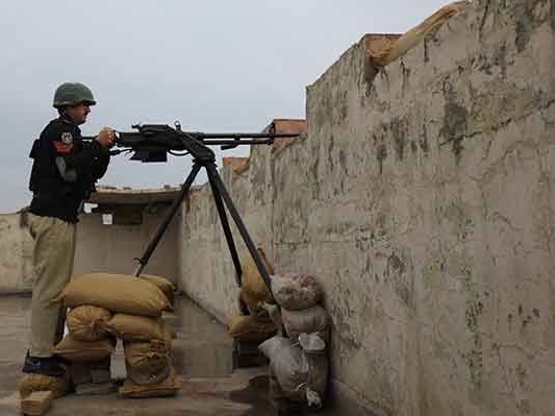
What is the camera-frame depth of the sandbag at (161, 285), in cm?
387.9
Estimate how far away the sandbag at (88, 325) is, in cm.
320.7
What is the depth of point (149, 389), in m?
3.342
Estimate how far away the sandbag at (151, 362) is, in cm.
332.2
